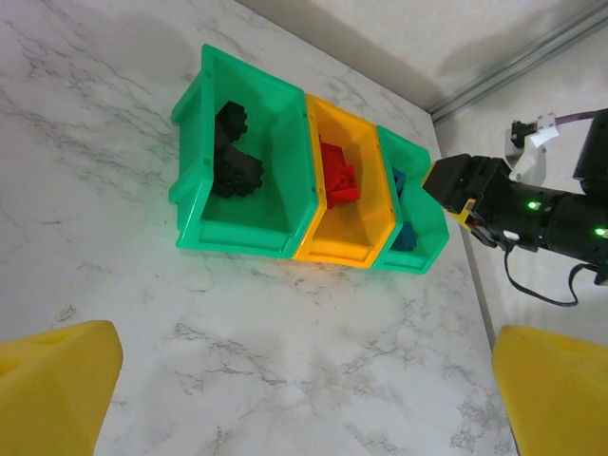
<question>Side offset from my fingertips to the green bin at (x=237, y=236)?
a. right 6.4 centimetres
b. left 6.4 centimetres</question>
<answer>b</answer>
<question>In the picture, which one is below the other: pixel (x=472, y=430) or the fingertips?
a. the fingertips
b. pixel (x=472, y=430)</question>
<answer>b</answer>
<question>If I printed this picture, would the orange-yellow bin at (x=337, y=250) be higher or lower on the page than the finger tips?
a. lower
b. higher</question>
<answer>b</answer>
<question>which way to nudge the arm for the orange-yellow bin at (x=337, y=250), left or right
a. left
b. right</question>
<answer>b</answer>
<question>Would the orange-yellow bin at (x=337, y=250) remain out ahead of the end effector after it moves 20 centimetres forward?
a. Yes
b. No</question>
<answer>a</answer>
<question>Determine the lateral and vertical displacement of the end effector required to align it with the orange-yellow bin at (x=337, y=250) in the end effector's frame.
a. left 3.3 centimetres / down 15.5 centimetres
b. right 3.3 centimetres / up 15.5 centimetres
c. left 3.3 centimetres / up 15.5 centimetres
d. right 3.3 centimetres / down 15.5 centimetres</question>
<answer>d</answer>
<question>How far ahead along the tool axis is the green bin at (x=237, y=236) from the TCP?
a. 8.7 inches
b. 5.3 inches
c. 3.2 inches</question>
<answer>a</answer>
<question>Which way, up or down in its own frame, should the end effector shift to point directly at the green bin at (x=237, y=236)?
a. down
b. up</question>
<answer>a</answer>
